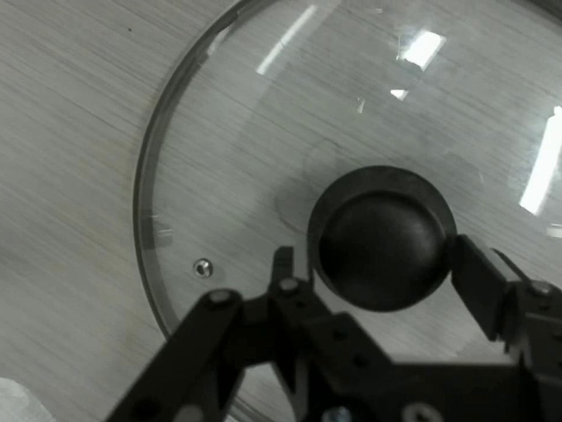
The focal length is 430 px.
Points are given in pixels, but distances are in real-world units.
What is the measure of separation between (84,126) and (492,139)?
8.15 inches

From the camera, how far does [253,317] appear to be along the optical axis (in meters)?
0.118

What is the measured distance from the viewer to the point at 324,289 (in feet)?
0.701

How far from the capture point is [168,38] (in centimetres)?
21.9

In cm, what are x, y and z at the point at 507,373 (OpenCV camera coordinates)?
(5.0, 3.6, 9.2)

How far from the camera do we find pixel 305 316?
0.360 feet

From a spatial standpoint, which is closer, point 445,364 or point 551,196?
point 445,364

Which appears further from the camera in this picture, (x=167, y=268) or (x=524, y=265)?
(x=167, y=268)

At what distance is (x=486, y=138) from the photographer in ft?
0.625

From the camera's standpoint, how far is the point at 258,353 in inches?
4.59

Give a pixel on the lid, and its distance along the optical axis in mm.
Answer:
(257, 175), 219 mm

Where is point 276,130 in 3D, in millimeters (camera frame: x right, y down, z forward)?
(-2, -40, 213)

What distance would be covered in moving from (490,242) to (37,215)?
9.61 inches

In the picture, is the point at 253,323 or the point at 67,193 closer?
the point at 253,323

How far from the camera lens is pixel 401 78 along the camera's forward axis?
0.641ft

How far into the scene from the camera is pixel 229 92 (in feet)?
0.708

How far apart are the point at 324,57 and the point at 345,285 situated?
0.355 ft

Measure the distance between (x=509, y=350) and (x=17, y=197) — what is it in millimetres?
259
